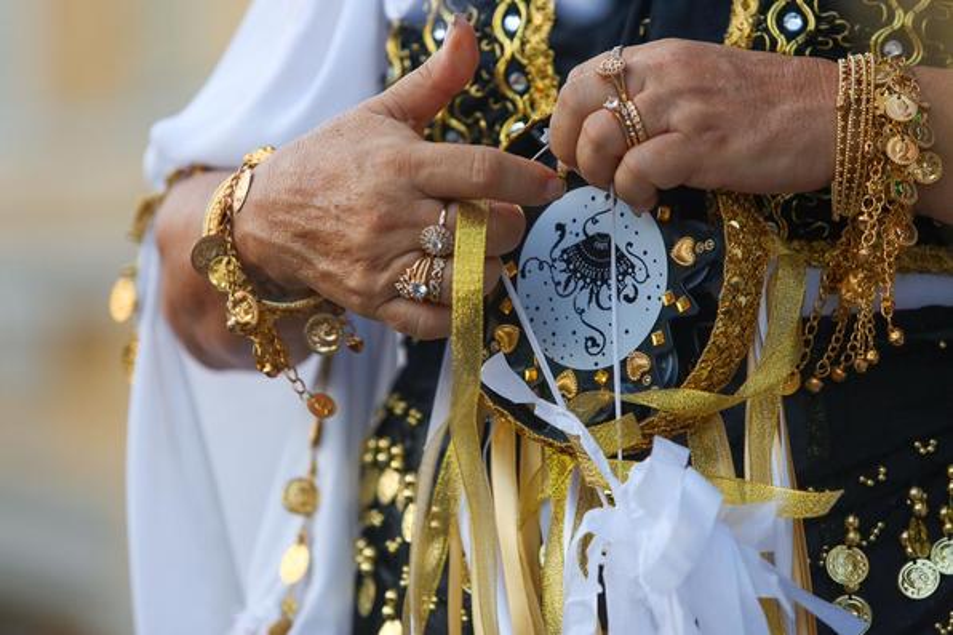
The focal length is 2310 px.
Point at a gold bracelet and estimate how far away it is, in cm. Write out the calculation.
Pixel: (872, 211)
Endpoints: (840, 381), (894, 58)
Size in pixels = √((894 - 840)² + (381 - 58)²) = 327 px
Physical size ≈ 15.5 cm
Depth = focal length × physical size / size in pixels = 2310 × 15.5 / 327 = 109.5 cm
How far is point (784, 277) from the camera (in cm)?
112.1
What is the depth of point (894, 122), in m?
1.085
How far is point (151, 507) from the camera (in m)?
1.405
